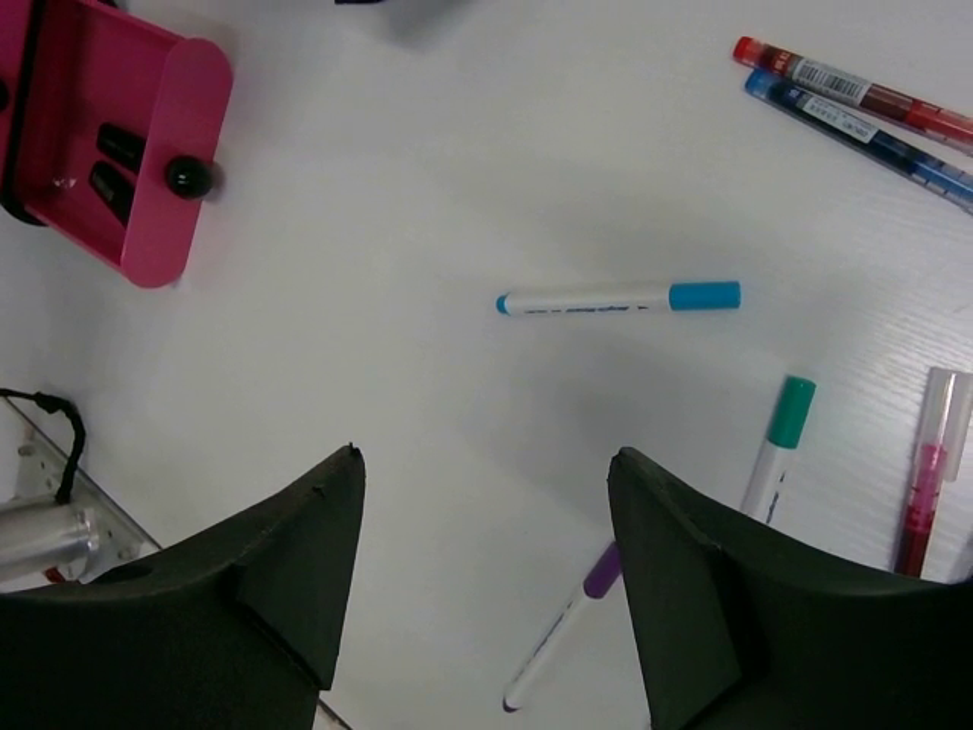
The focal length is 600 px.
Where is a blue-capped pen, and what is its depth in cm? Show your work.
Location: (616, 300)
Edges: (496, 303), (740, 295)
Apparent size = √((740 - 496)² + (303 - 295)²) = 244 px
Physical size ≈ 12.3 cm
Distance from the camera = focal length · physical size / apparent size = 600 · 12.3 / 244 = 30.2 cm
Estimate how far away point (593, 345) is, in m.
0.305
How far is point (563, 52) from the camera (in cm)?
30.3
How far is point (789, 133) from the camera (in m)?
0.256
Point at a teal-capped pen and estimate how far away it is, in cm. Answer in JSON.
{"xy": [779, 441], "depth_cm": 26.2}
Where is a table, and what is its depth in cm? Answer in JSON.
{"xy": [487, 457], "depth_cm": 33.9}
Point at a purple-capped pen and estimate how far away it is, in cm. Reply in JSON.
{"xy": [563, 630], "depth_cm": 32.1}
